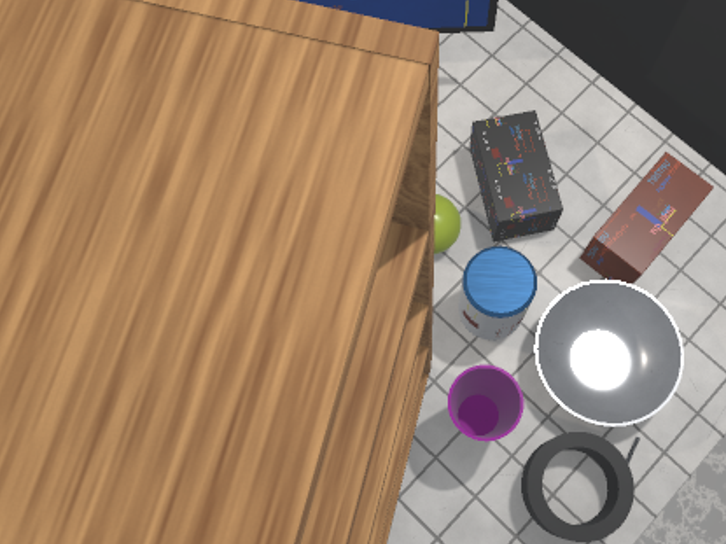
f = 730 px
Query: I want to know how far the bowl at 609,352 is from the spot at 67,371.
Result: About 67.3 cm
Query: Which one's further back, the cup at 485,403 or the spot at 616,48?
Result: The spot at 616,48
Query: Need to know the nearer one: the bowl at 609,352 or the spot at 345,223.
Result: The spot at 345,223
Query: How far is the spot at 383,303 from the box at 646,221?
Result: About 49.2 cm
Query: What depth would a depth sensor at the camera report for the box at 646,221?
Result: About 74.7 cm
Query: Could you check if the spot at 625,418 is closer to the camera than 40 cm?
Result: No
Query: closer one? the spot at 658,366 / the spot at 67,371
Result: The spot at 67,371
